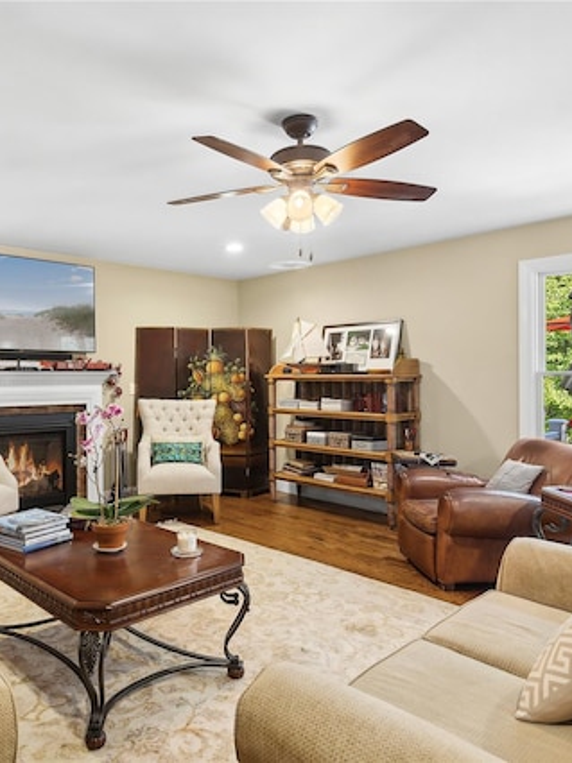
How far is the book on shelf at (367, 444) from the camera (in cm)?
498.0
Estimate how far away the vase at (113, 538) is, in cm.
243.4
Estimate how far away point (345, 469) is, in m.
5.176
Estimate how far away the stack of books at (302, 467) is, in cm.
554.3
